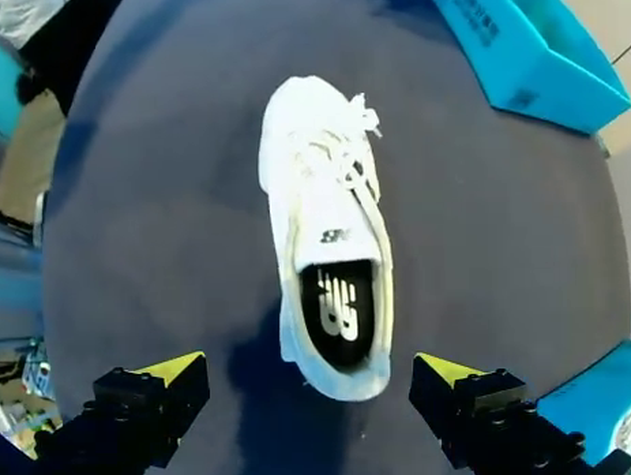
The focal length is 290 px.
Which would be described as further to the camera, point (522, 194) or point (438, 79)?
point (438, 79)

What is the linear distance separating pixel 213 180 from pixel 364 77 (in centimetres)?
22.6

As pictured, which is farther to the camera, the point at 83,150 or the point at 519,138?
the point at 519,138

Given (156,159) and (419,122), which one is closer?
(156,159)

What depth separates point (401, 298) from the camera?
10.60 inches

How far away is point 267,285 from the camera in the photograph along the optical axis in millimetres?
266

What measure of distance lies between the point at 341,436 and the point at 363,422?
26 millimetres

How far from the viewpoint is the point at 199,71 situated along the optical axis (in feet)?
1.038

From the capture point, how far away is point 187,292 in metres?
0.261

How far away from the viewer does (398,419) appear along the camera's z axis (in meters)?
0.243

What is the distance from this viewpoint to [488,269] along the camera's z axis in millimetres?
279

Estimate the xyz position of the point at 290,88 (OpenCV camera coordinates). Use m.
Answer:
(-0.022, -0.136, 0.235)

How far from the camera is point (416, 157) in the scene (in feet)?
0.989

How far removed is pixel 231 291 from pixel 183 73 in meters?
0.299

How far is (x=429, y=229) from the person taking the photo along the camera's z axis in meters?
0.285

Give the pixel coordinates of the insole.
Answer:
[335,307]

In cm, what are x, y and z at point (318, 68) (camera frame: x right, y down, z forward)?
(0.4, -21.5, 32.2)

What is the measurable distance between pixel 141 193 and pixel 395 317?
304mm
